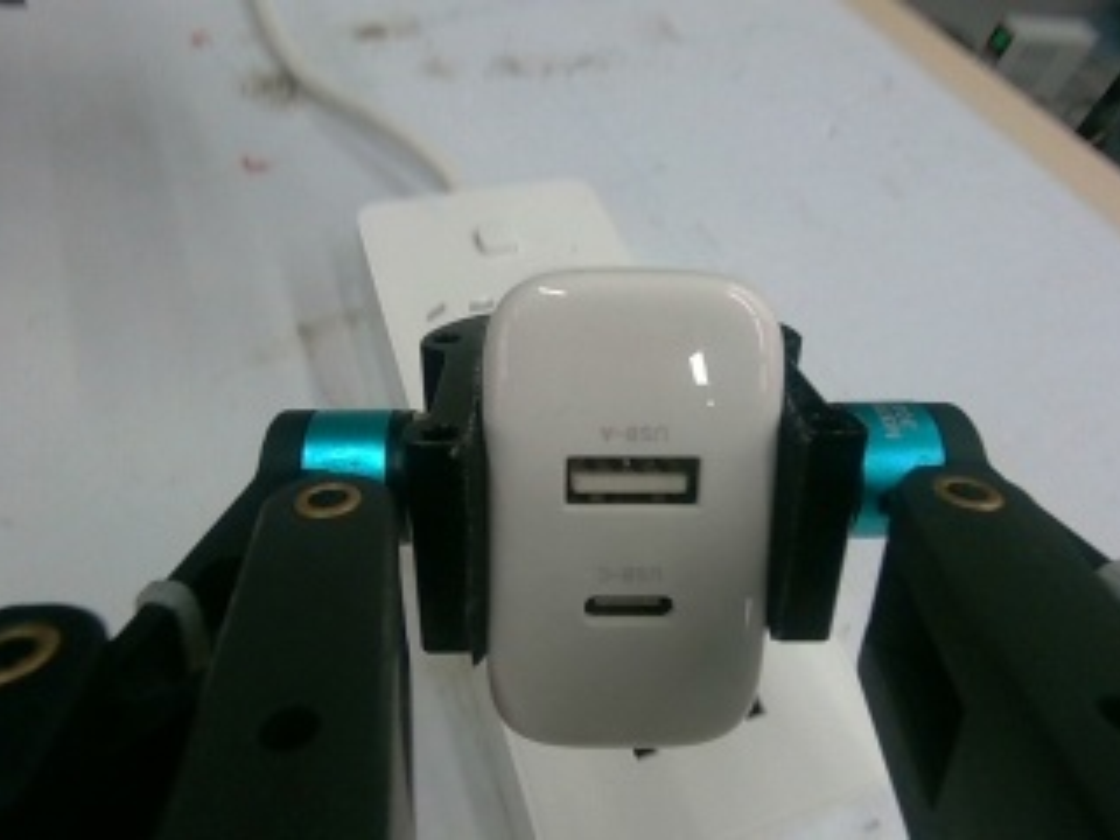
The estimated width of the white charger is 3.3 cm.
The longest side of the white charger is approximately 6.0 cm.
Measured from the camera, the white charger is 8.9 cm away.
